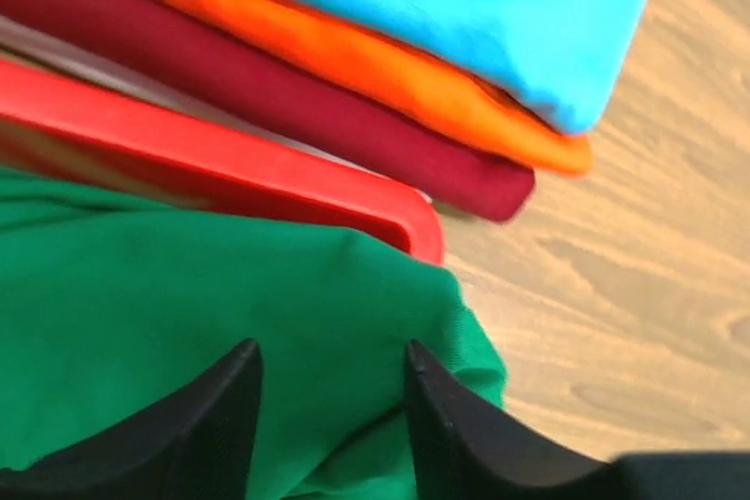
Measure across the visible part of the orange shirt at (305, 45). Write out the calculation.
Real size ≈ 1.9 cm
Edge pixels: (296, 65), (321, 12)
Size in the image = √((321 - 296)² + (65 - 12)²) = 59 px
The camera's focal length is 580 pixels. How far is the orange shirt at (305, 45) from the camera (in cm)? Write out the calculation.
Distance = focal length · real size / size in the image = 580 · 1.9 / 59 = 18.7 cm
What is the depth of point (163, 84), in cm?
19.3
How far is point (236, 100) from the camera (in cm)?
19.5
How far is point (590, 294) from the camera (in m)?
0.333
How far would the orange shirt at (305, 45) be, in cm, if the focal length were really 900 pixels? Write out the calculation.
Distance = focal length · real size / size in the image = 900 · 1.9 / 59 = 29.0 cm
